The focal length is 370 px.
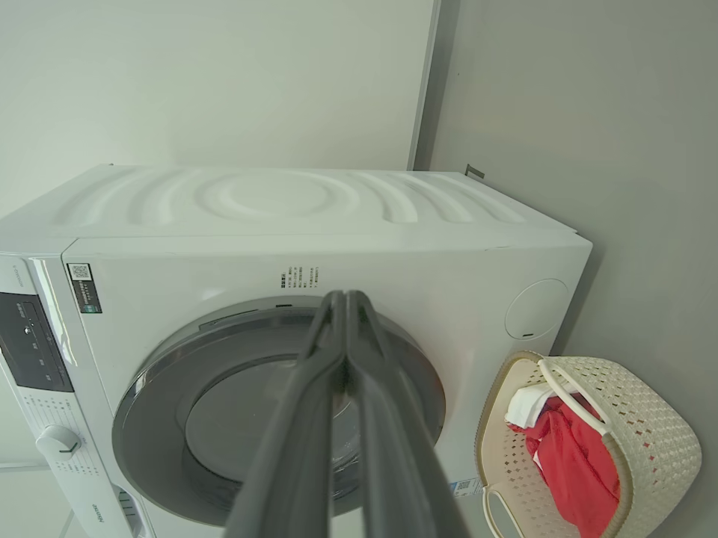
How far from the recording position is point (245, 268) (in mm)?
300

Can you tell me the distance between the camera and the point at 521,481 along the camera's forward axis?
484mm

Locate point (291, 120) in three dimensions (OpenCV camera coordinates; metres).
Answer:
(-0.139, -0.302, 0.739)

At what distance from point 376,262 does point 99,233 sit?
0.238 m

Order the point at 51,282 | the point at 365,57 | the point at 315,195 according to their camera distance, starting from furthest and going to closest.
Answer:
1. the point at 365,57
2. the point at 315,195
3. the point at 51,282

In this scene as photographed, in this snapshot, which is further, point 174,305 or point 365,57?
point 365,57

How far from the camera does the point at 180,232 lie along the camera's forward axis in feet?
1.010

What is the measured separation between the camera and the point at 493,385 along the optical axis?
1.521 feet

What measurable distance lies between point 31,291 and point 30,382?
11.1 cm

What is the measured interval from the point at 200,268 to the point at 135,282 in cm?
5.2

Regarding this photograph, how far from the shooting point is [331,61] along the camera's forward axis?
68.9 centimetres

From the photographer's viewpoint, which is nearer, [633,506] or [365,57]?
[633,506]

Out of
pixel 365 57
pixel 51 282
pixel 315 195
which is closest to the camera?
pixel 51 282

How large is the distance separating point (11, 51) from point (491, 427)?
96.4 cm

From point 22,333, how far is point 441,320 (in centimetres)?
39.2

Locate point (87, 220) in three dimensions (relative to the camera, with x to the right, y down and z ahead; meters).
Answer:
(-0.243, -0.043, 0.309)

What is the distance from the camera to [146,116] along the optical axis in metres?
0.662

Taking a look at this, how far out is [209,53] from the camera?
0.638m

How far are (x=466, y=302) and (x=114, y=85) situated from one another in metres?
0.708

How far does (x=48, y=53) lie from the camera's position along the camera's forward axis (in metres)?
0.577

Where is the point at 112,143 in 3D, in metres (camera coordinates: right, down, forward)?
(-0.473, -0.241, 0.664)

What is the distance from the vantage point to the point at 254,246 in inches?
11.90

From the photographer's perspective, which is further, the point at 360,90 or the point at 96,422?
the point at 360,90
